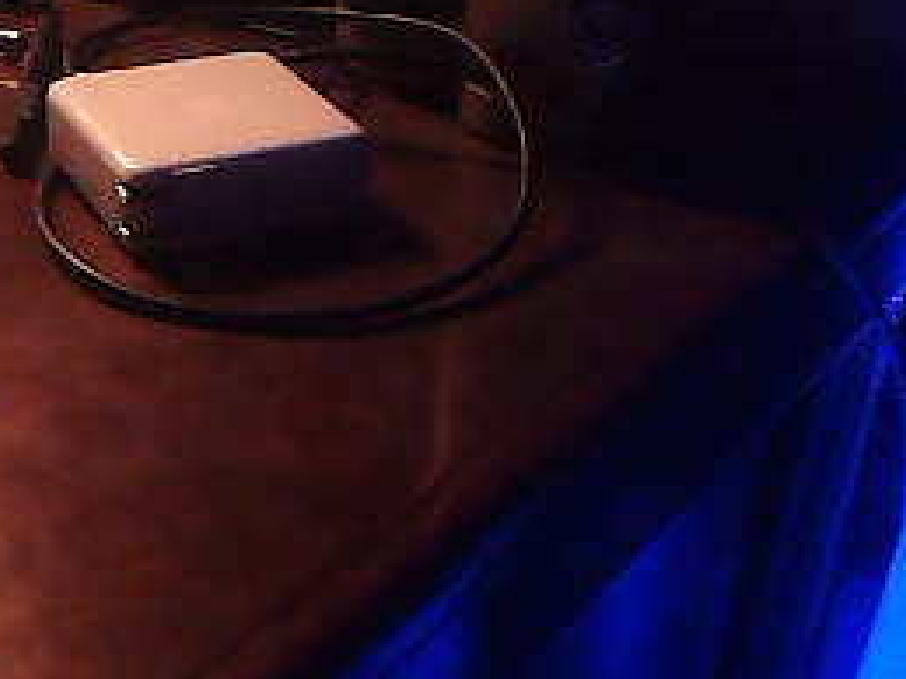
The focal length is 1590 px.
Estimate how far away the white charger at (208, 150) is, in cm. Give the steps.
Physical span ≈ 9.4 cm
Edge pixels: (61, 171), (362, 130)
Span in the image = √((362 − 61)² + (171 − 130)²) = 304 px
Depth = focal length × physical span ÷ span in the image = 1590 × 9.4 ÷ 304 = 49.2 cm
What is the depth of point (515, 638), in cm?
38.0
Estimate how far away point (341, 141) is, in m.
0.475
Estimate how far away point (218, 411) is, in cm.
39.5
